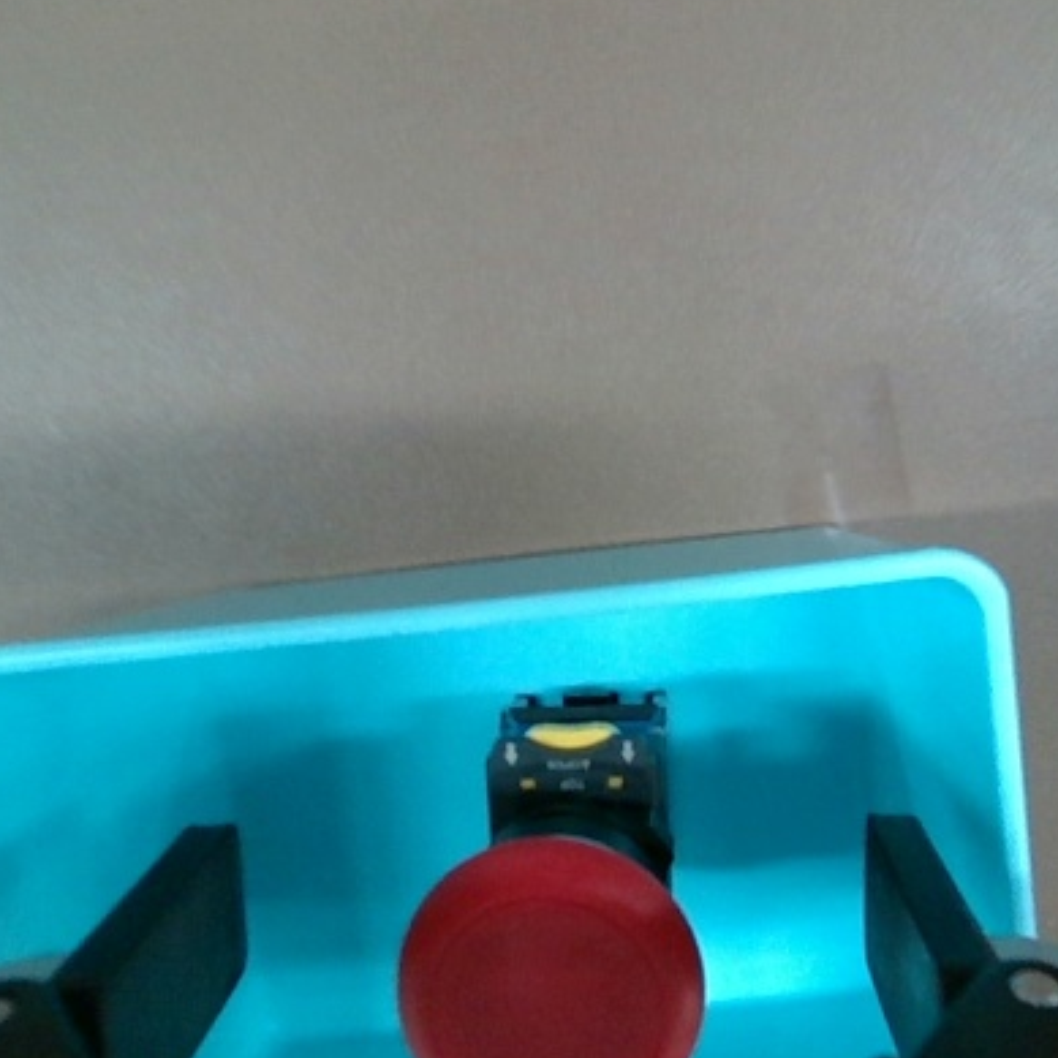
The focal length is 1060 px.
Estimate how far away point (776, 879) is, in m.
0.202
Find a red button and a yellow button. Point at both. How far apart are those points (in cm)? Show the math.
Red button: at (548, 964), depth ≈ 12.3 cm
Yellow button: at (553, 735), depth ≈ 14.9 cm
Gap in the image plane ≈ 2.0 cm
Depth gap = 14.9 - 12.3 = 2.6 cm
Total distance = √(gap in the image plane² + depth gap²) = √(2.0² + 2.6²) = 3.3 cm
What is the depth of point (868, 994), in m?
0.201
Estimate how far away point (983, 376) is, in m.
0.196
